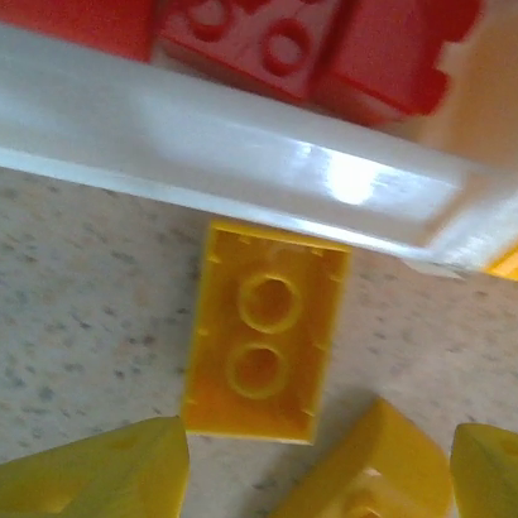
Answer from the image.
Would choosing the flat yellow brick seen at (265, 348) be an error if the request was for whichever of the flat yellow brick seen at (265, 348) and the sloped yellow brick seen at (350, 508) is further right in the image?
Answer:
yes
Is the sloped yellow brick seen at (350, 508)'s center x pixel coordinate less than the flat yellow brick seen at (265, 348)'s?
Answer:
no
